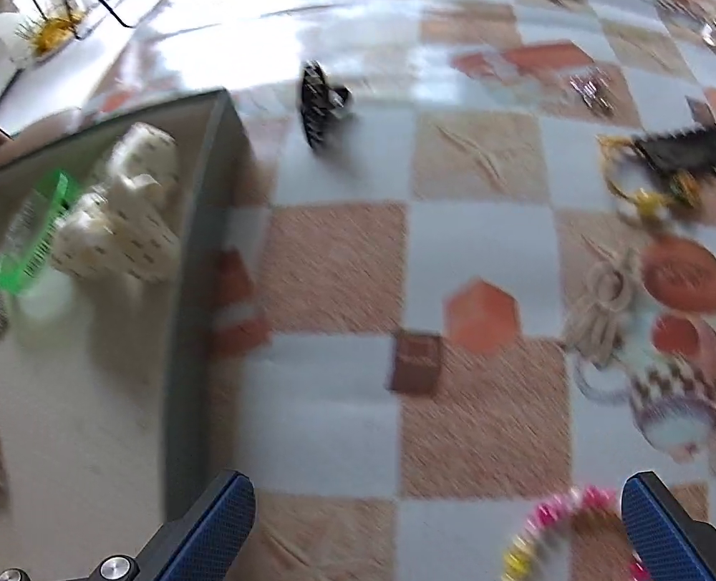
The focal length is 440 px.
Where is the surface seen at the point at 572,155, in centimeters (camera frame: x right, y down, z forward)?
(10.6, -7.2, 20.0)

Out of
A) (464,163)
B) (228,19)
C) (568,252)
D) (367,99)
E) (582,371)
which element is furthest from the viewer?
(228,19)

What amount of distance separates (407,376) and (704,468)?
0.135m

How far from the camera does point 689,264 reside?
0.168 meters

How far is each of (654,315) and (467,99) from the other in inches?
5.86

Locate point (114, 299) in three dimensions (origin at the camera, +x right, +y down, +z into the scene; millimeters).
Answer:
(-123, 1, 197)

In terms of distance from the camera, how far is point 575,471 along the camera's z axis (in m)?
0.142

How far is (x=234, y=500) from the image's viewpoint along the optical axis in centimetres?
9.9

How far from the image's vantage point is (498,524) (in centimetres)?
13.9

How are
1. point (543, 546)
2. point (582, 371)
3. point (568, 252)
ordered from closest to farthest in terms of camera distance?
point (543, 546) < point (582, 371) < point (568, 252)

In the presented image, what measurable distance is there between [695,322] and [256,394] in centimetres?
19.6

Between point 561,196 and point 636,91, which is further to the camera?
point 636,91

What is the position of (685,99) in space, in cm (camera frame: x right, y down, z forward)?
(20.5, -13.7, 21.3)

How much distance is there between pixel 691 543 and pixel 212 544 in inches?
4.08

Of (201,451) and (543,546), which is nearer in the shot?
(543,546)

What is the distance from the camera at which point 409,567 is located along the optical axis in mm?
138

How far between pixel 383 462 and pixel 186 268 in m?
0.107

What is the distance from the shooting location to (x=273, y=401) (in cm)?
17.1

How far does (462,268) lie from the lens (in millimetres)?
182

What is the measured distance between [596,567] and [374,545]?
0.285 feet

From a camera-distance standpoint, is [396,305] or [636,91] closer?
[396,305]

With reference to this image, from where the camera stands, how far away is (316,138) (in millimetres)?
219

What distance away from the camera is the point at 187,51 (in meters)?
0.285
